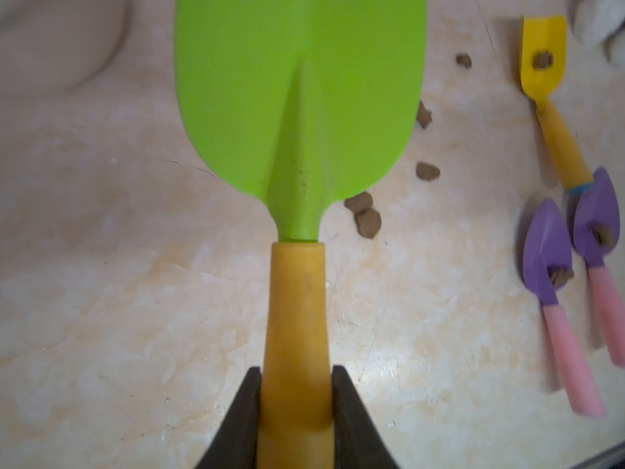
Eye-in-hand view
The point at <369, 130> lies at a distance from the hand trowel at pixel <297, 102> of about 2.2 centimeters.
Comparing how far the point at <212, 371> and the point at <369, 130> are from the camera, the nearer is the point at <369, 130>.
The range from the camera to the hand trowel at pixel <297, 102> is 7.3 centimeters.
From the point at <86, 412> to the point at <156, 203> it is 16.9 centimeters.
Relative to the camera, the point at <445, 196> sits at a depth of 30.7 centimeters.
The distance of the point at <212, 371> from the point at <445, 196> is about 29.4 centimeters.
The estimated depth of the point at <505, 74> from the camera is 34.5 centimeters.
